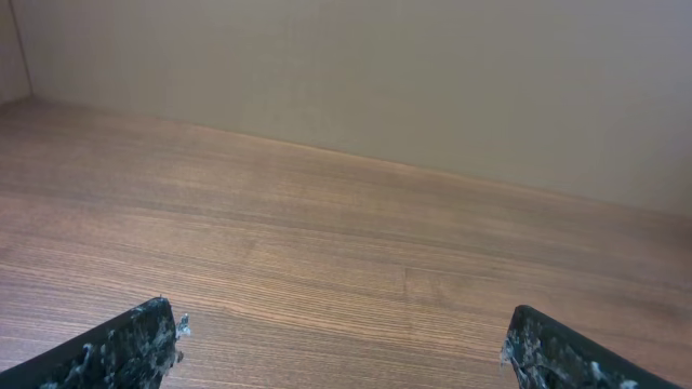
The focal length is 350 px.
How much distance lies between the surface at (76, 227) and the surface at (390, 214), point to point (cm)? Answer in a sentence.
Measured point to point, the surface at (76, 227) and the surface at (390, 214) are 35.2 centimetres apart.
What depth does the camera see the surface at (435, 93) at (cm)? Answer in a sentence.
The surface at (435, 93) is at a depth of 57.1 centimetres.
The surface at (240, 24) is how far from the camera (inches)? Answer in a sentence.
The range from the camera to the surface at (240, 24) is 21.0 inches.
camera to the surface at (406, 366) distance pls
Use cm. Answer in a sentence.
The surface at (406, 366) is at a depth of 27.9 centimetres.
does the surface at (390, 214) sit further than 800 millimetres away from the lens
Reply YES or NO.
NO
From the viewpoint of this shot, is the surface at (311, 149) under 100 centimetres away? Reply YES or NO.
YES
